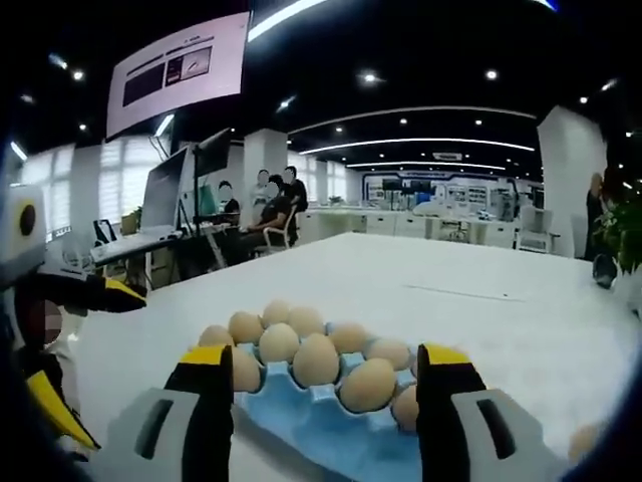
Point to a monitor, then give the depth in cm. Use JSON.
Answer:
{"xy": [167, 192], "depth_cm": 48.2}

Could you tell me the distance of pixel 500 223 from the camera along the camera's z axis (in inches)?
74.26

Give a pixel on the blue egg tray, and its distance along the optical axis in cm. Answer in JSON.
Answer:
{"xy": [290, 428], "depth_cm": 10.6}

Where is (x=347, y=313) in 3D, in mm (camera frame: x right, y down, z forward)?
(37, 104, 327)

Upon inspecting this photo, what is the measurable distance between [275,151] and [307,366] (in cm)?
463.9

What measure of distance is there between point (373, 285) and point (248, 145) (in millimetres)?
4667

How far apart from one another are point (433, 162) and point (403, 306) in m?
6.060

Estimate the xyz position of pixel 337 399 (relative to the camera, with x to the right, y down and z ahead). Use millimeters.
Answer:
(10, 110, 127)

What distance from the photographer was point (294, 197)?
356.5 centimetres

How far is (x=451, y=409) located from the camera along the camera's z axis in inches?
1.86

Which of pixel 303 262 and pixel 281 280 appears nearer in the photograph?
pixel 281 280

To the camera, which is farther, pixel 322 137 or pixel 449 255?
pixel 322 137

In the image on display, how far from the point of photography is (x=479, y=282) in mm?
396

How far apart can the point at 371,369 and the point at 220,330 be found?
14.8cm

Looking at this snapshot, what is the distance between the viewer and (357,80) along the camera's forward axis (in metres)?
2.545

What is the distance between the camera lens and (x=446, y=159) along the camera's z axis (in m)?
4.734

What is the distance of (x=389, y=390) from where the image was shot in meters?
0.124

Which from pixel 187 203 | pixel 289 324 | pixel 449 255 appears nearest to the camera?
pixel 289 324

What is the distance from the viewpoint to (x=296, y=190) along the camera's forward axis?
3.576 metres
